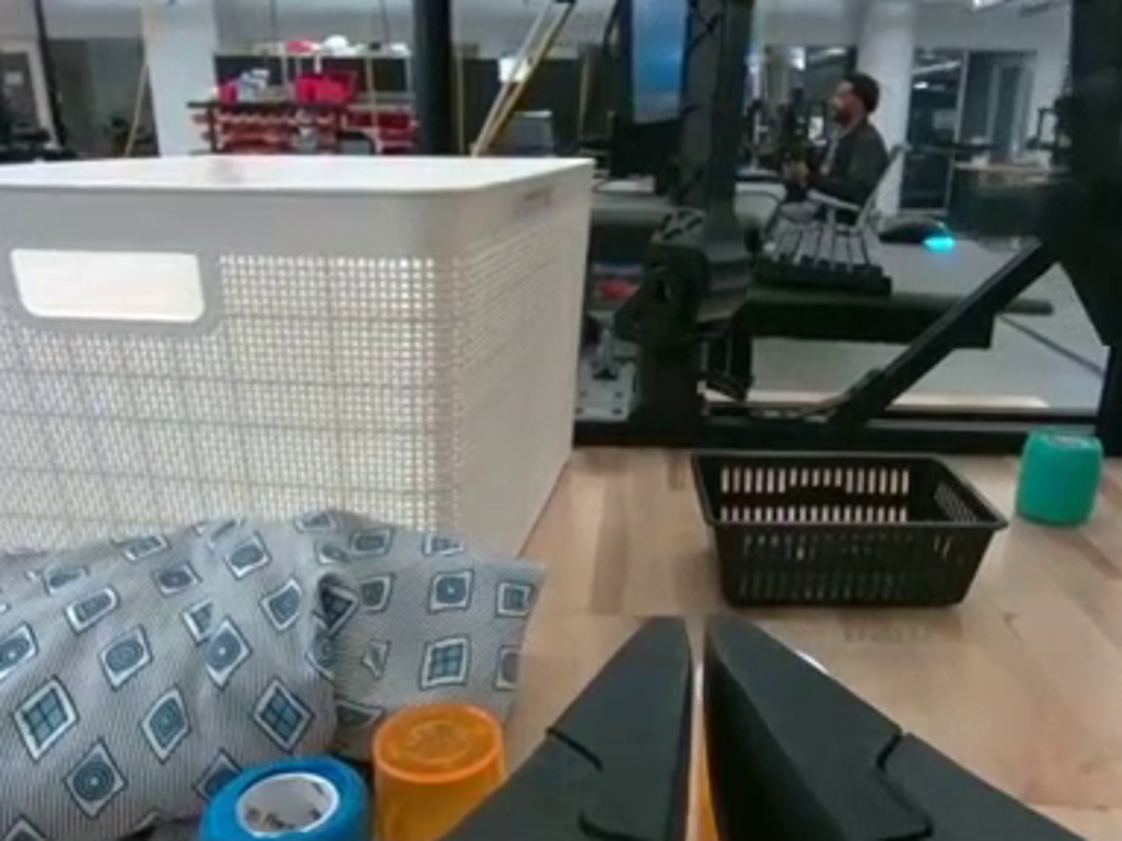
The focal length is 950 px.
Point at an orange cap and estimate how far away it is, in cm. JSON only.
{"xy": [437, 766], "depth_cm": 29.0}
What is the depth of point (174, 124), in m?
4.331
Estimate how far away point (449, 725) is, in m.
0.305
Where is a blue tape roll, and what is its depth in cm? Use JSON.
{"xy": [282, 810], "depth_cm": 29.5}
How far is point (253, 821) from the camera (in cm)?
29.1
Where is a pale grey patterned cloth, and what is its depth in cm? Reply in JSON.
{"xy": [48, 698], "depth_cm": 32.1}
